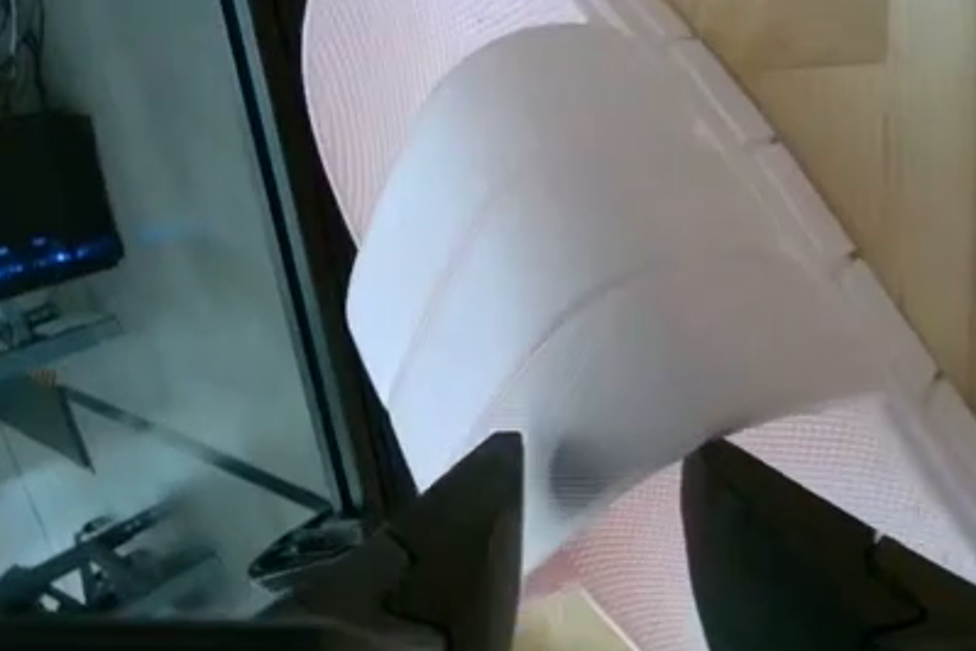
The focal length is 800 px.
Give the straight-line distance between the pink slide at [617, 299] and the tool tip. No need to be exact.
1 inch.
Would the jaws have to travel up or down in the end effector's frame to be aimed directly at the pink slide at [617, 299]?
Move the gripper up.
